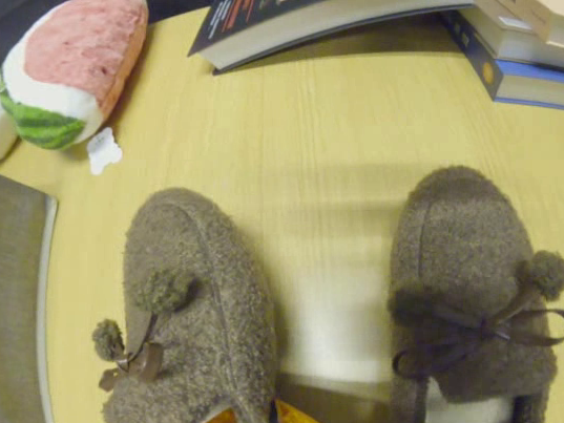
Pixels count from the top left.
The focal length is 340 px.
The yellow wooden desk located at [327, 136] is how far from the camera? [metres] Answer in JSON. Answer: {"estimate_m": 0.256}
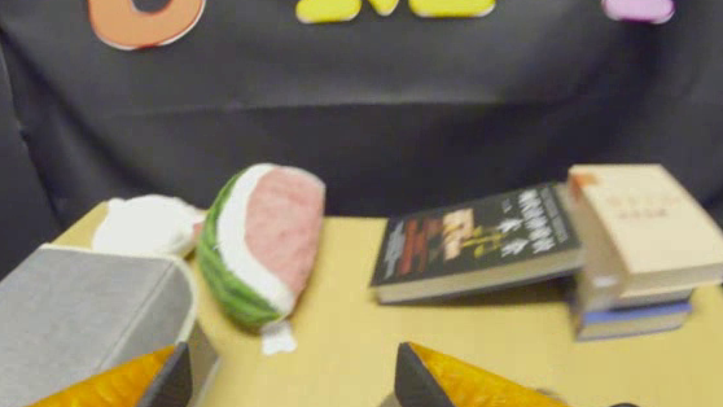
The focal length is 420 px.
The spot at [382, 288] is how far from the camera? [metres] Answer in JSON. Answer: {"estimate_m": 0.505}
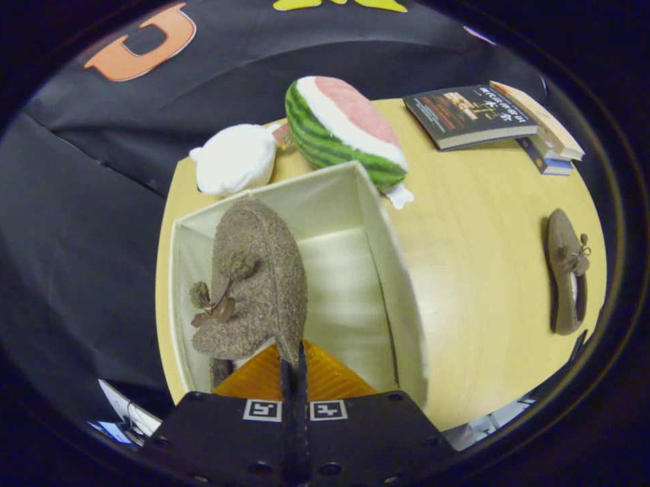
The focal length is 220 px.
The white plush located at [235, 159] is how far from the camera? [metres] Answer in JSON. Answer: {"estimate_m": 0.305}
